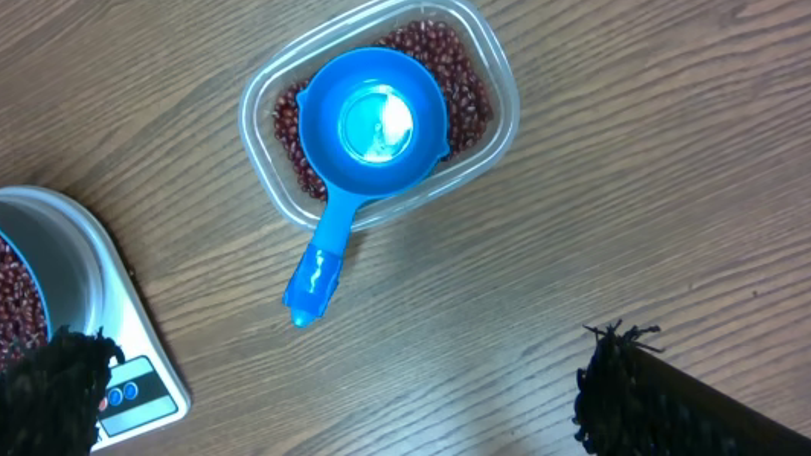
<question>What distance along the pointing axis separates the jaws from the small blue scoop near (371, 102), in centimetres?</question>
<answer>Roughly 23.5 cm</answer>
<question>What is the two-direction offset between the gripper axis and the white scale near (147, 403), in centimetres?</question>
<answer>Left 16.2 cm; down 25.1 cm</answer>
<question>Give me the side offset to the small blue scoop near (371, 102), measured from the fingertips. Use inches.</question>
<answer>Right 0.4 in</answer>
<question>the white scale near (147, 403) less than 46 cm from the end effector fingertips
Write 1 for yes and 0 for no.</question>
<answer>1</answer>
